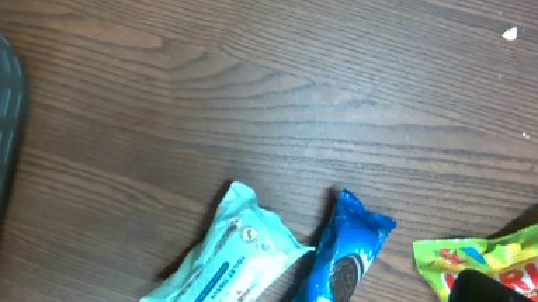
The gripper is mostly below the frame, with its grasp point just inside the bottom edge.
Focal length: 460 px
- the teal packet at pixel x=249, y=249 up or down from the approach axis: Down
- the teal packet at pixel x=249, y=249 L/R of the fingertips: Right
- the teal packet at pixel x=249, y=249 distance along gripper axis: 8.3 inches
